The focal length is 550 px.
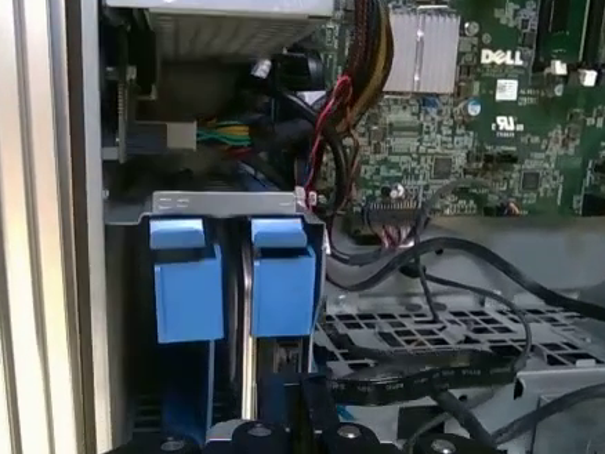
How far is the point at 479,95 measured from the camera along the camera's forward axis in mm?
325

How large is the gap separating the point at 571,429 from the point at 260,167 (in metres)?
0.18

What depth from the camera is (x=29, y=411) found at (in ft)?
1.05

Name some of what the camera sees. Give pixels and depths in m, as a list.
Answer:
- disk [283, 294]: 0.174 m

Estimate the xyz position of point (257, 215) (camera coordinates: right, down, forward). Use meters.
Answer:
(-0.014, -0.003, 0.170)

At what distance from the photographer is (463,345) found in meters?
0.30

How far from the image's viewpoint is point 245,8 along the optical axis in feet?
0.48

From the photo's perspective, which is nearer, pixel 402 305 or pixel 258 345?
pixel 258 345

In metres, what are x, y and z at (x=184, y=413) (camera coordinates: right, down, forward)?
(-0.055, 0.088, 0.252)

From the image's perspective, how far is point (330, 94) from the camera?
9.74 inches

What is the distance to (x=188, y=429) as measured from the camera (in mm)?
245

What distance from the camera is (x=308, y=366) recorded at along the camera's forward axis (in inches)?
7.37

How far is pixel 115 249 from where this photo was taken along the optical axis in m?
0.16

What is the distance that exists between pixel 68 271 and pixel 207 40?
184mm

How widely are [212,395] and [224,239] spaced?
7.7 centimetres

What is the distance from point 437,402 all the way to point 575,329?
114mm

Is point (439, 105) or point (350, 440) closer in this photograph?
point (350, 440)

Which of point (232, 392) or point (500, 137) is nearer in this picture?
point (232, 392)
